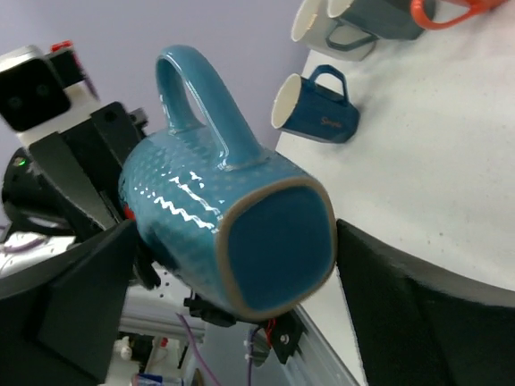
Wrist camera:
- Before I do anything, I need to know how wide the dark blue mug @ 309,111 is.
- The breadth of the dark blue mug @ 309,111 is about 12.3 centimeters.
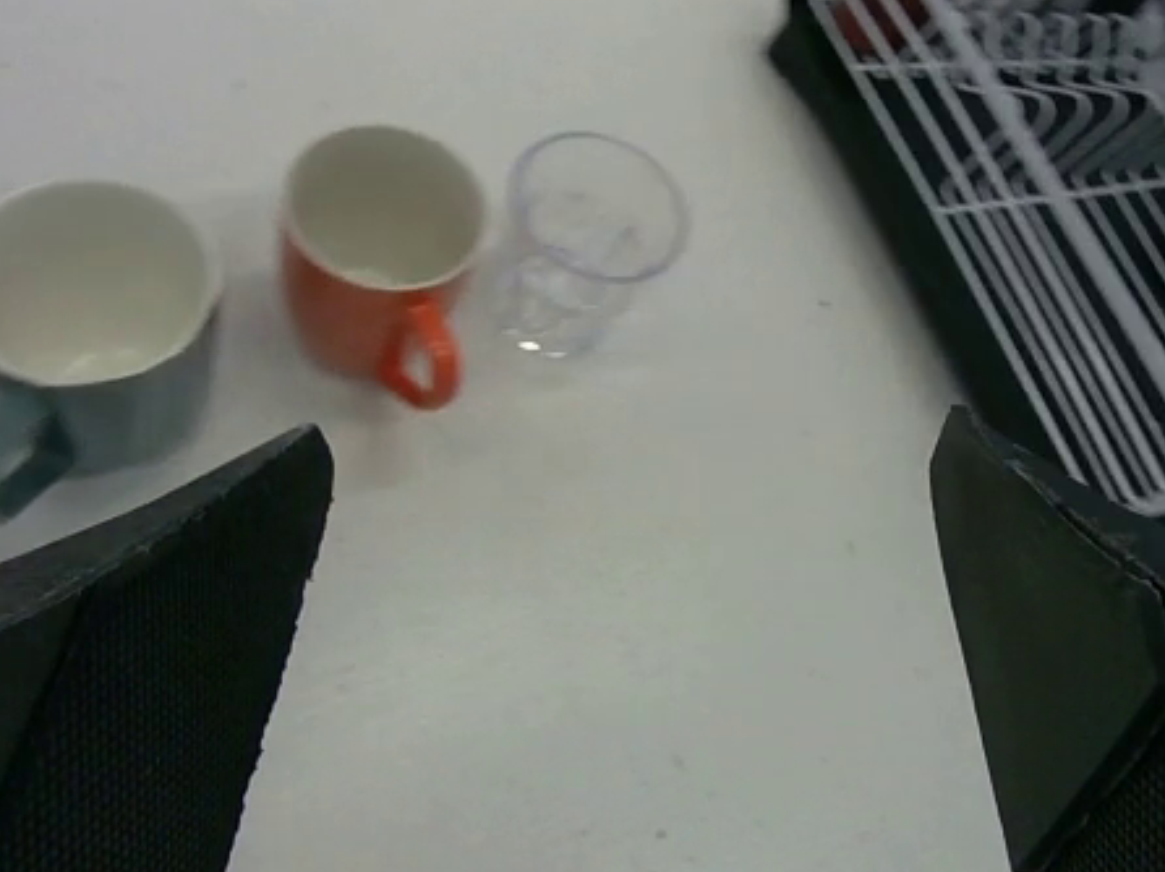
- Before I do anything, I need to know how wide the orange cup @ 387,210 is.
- The breadth of the orange cup @ 387,210 is about 7.0 centimeters.
